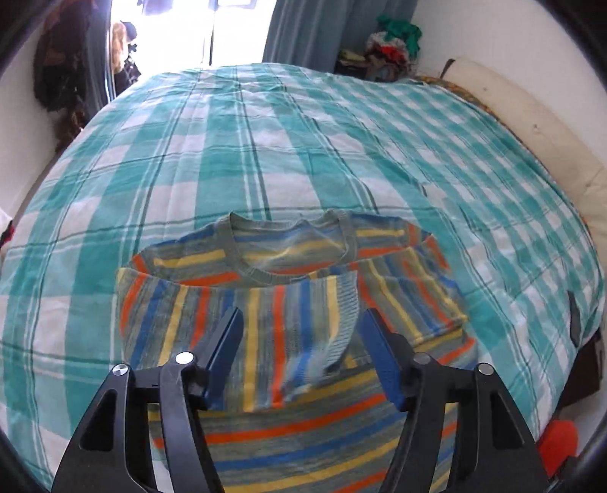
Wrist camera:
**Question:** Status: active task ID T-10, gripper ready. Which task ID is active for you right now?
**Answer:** T-10

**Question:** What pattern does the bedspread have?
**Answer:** A plaid check

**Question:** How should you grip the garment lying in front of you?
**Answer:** Pinch the fabric gently and lift it slowly so the folds stay in place.

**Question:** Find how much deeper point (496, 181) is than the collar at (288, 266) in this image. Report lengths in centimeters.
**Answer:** approx. 37.5 centimeters

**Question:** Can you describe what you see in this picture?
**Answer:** Two black gripper fingers reach over a multicoloured top with its sleeves folded in, laid out on a bed, with curtains and a pile of clothes in the background.

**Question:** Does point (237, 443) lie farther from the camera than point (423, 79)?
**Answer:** nope

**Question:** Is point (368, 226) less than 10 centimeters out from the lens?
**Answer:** nope

